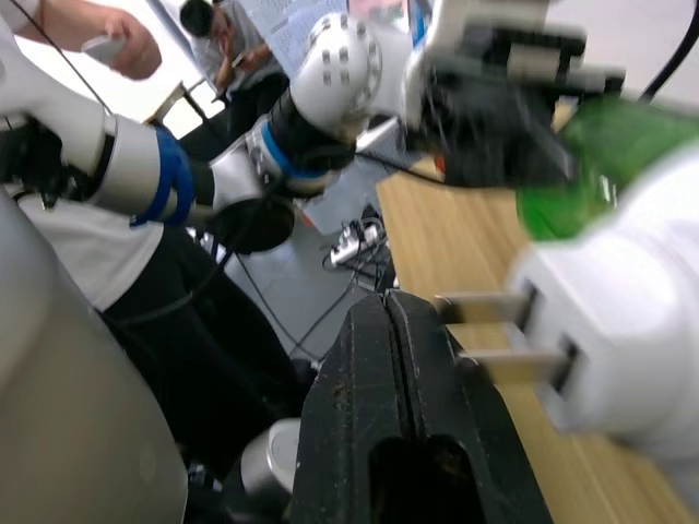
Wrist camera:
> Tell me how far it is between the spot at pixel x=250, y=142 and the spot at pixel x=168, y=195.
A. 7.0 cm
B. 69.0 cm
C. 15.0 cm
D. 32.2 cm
A. 7.0 cm
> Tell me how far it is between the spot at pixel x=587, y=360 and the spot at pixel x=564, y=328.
0.7 cm
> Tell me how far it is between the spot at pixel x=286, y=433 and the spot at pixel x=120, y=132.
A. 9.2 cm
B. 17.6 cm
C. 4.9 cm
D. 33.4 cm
D. 33.4 cm
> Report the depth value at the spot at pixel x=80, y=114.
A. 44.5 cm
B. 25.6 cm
B. 25.6 cm
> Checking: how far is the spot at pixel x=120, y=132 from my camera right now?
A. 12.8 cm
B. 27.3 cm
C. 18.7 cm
B. 27.3 cm
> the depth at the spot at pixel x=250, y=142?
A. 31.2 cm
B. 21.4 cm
A. 31.2 cm
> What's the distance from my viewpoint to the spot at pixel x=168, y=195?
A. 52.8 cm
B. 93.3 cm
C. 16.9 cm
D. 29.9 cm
D. 29.9 cm
